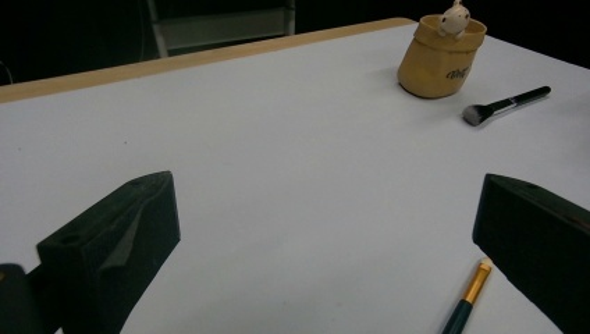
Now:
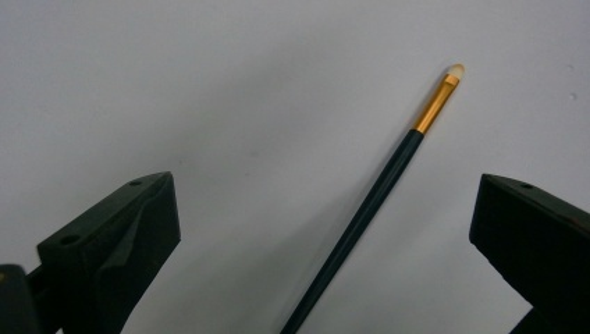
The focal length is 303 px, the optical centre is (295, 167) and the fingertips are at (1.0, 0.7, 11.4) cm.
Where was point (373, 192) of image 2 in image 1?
out of view
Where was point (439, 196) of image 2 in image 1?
out of view
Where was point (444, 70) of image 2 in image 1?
[478, 260]
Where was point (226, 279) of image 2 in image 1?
out of view
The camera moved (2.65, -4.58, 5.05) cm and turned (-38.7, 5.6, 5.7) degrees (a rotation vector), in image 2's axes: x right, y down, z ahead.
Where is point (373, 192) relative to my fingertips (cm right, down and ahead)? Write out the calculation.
In image 1: out of view, so can't triangulate
Depth by eye ≈ 13.7 cm
Right of the camera = (x - centre x) × depth / focal length = (373 - 295) × 13.7 / 303 = 3.5 cm
Down from the camera = (y - centre y) × depth / focal length = (192 - 167) × 13.7 / 303 = 1.1 cm
From the fingertips = (right, down, depth) - fingertips = (3.5, 1.1, 13.7) - (1.0, 0.7, 11.4) = (2.5, 0.4, 2.3) cm
Would closing now pinch that exact spot? no
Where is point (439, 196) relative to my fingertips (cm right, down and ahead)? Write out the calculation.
In image 1: out of view, so can't triangulate
Depth by eye ≈ 14.2 cm
Right of the camera = (x - centre x) × depth / focal length = (439 - 295) × 14.2 / 303 = 6.7 cm
Down from the camera = (y - centre y) × depth / focal length = (196 - 167) × 14.2 / 303 = 1.4 cm
From the fingertips = (right, down, depth) - fingertips = (6.7, 1.4, 14.2) - (1.0, 0.7, 11.4) = (5.7, 0.7, 2.8) cm
Would closing now pinch that exact spot? no
